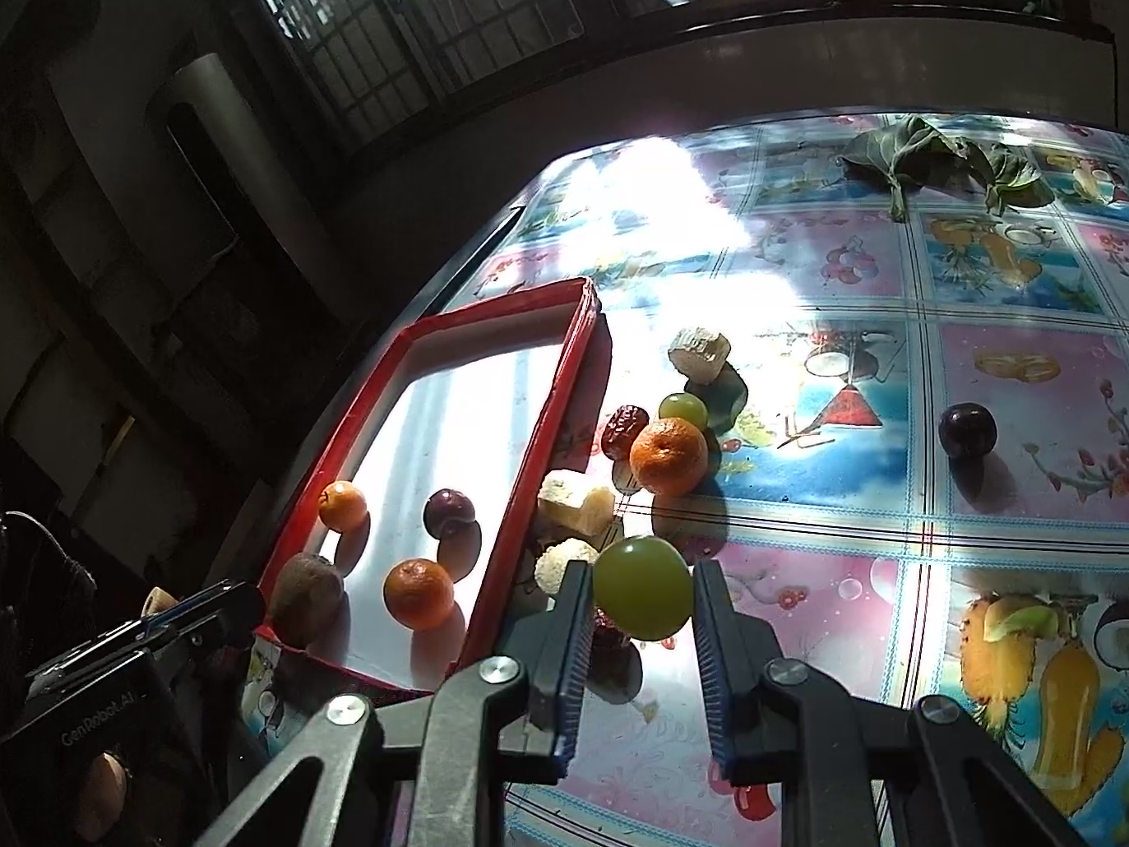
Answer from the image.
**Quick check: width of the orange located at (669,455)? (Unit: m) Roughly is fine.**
0.03

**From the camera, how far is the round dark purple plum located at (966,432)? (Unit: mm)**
185

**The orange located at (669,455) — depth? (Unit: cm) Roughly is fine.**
22

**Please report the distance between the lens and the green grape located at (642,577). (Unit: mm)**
115

